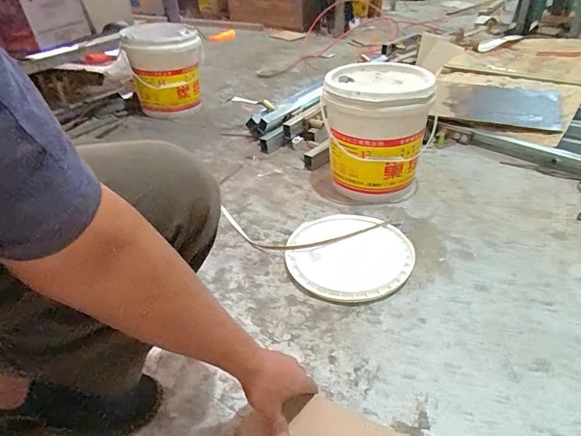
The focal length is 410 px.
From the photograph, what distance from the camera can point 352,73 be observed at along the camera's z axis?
1.066 metres

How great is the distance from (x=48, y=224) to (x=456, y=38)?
225.9cm

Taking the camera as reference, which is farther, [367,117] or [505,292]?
[367,117]

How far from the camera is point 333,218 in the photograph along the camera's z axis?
3.279 ft

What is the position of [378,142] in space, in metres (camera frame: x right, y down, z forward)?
(0.212, -0.182, 0.966)

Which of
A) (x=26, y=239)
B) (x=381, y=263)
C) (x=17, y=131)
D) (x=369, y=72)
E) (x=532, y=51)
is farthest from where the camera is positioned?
(x=532, y=51)

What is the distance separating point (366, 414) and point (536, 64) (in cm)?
165.5

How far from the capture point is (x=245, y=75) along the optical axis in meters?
2.096

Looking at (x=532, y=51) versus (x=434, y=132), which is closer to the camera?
(x=434, y=132)

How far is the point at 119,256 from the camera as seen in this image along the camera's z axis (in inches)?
12.68

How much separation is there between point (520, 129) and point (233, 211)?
3.063 feet

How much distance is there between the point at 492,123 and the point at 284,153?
2.273 feet

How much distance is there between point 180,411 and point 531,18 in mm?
2632

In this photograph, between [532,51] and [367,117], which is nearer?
[367,117]

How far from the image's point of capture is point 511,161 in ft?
3.960

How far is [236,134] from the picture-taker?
1.537 m

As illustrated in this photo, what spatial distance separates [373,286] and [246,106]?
119.0 centimetres

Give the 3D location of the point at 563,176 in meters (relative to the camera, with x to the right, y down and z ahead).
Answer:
(0.788, -0.119, 1.119)

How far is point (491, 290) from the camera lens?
0.790 m

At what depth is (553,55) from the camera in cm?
162.0

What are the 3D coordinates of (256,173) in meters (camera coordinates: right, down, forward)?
(-0.103, -0.136, 1.248)

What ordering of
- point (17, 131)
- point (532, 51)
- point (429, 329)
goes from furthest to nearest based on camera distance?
point (532, 51) → point (429, 329) → point (17, 131)

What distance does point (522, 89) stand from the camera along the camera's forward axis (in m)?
1.381
